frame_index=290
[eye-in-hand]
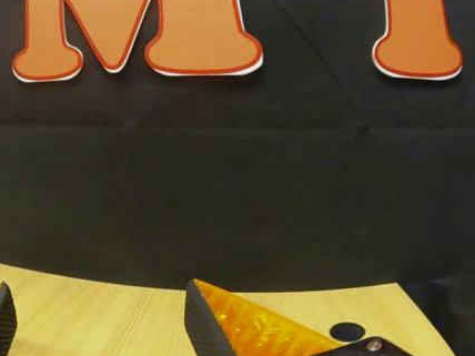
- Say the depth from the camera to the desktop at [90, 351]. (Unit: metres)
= 0.410
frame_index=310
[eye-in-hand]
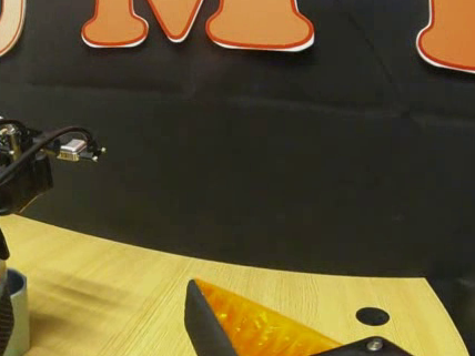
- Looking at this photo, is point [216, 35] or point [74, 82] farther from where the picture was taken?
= point [74, 82]
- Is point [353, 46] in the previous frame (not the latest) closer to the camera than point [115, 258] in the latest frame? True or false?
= true
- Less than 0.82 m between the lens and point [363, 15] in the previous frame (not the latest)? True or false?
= true
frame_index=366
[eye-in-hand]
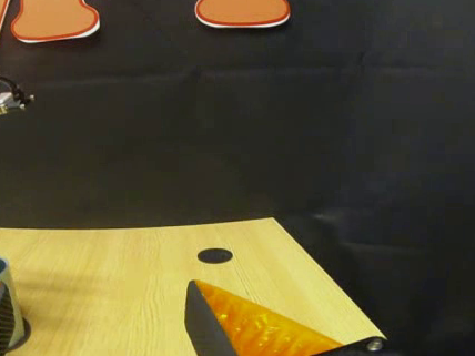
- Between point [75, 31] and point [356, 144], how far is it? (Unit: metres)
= 0.534
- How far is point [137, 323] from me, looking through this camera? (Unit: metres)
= 0.388
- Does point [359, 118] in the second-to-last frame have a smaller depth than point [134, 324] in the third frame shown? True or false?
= false
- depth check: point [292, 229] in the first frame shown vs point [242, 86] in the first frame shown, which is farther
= point [292, 229] in the first frame shown
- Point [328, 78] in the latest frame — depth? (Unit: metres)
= 0.572
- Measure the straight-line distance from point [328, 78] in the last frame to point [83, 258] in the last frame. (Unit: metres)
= 0.530
